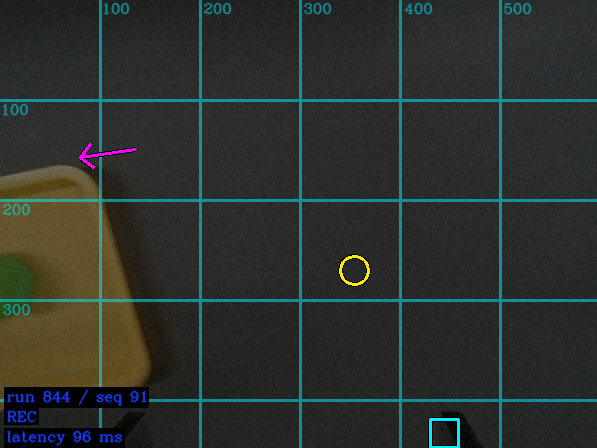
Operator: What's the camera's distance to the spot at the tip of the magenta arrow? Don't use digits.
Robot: five hundred forty-seven millimetres
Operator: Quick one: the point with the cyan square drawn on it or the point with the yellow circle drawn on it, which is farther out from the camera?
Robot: the point with the yellow circle drawn on it
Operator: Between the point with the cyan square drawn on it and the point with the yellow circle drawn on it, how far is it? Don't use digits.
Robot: four hundred fourteen millimetres
